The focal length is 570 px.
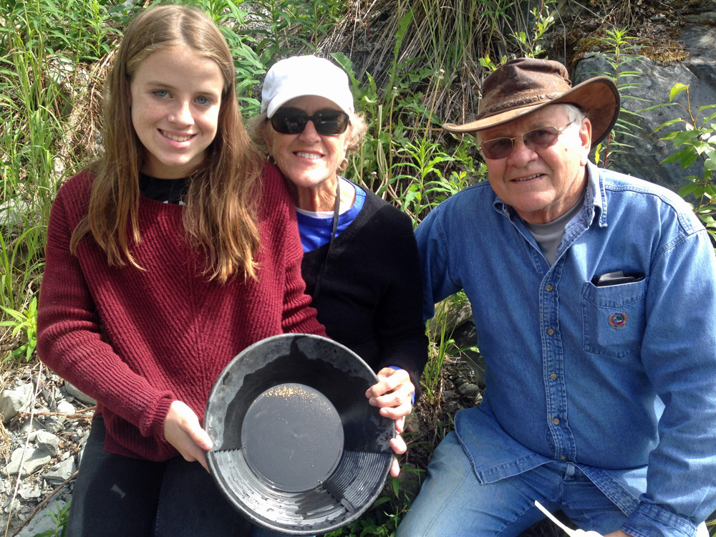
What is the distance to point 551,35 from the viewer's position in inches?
143

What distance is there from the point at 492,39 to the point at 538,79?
2.11 metres

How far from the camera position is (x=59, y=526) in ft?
7.43

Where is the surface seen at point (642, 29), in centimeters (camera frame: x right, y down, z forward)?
(171, -143, 345)

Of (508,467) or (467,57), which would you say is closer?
(508,467)

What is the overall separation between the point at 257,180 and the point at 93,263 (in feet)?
1.93

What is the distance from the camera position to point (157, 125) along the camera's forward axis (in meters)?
1.75

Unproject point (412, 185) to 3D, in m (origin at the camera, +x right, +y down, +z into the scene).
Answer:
(0.28, -0.42, 2.88)

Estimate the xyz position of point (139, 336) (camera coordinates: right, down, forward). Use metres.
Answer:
(-0.71, 0.22, 1.85)

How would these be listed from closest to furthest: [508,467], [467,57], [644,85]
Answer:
[508,467] < [644,85] < [467,57]

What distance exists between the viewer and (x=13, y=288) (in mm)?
3059

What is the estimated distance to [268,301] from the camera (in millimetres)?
1913

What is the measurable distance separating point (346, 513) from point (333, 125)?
1.26 metres

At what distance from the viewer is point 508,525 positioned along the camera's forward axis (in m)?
2.10

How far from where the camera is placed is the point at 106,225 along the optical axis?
5.83 ft

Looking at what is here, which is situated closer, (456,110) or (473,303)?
(473,303)

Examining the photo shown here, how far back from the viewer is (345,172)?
10.6 ft

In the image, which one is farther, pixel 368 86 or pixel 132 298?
pixel 368 86

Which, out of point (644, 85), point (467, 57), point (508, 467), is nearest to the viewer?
point (508, 467)

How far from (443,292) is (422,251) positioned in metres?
0.19

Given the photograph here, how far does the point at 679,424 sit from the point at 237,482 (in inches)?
53.5

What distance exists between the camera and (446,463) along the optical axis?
87.4 inches

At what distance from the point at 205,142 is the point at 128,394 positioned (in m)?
0.82
